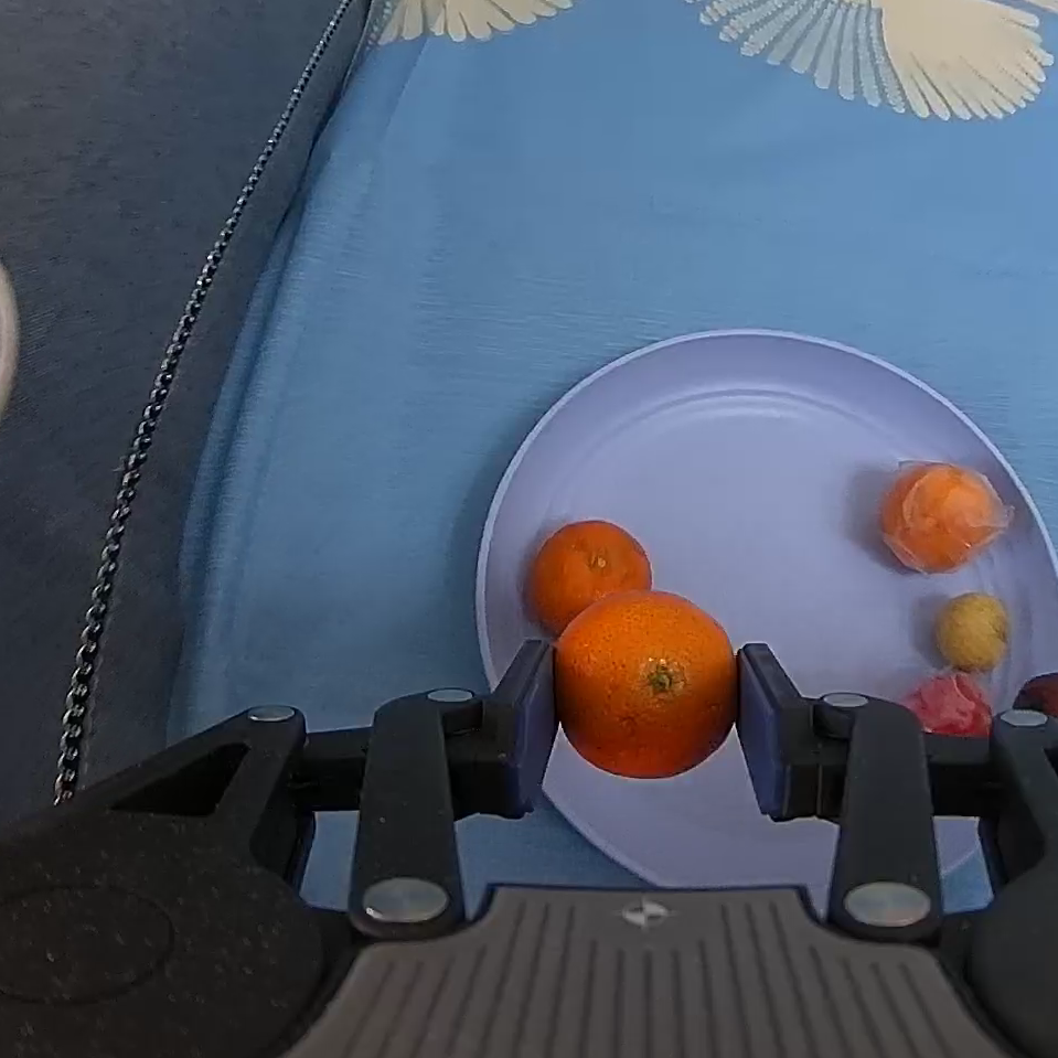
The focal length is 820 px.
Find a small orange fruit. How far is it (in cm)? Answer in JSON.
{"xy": [647, 664], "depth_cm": 13.1}
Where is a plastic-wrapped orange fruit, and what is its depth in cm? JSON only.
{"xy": [940, 510], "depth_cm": 26.2}
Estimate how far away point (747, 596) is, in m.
0.269
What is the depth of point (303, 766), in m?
0.088
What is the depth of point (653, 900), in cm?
6.1
